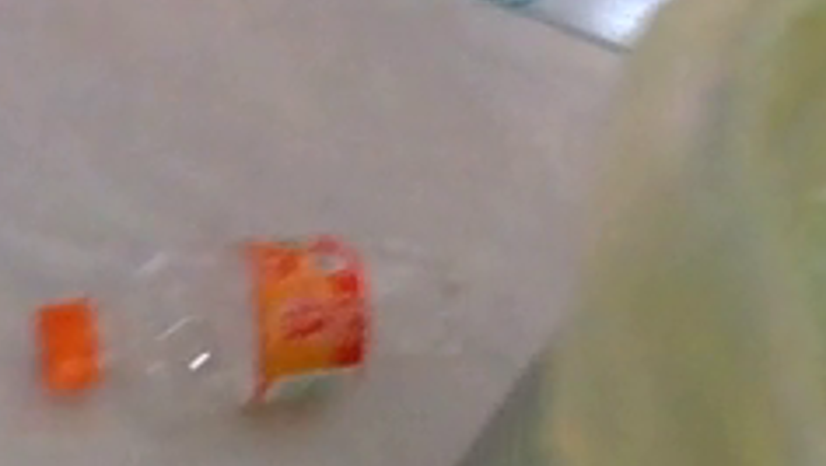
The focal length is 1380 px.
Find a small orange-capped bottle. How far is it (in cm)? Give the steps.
Pixel: (257, 327)
Edges: (233, 248), (254, 404)
Size in the image = sqrt((254 - 233)^2 + (404 - 248)^2) = 157 px
Actual size ≈ 5.5 cm
Distance from the camera = focal length * actual size / size in the image = 1380 * 5.5 / 157 = 48.3 cm
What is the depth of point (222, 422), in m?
0.504
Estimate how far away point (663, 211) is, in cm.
24.2
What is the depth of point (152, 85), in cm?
59.2
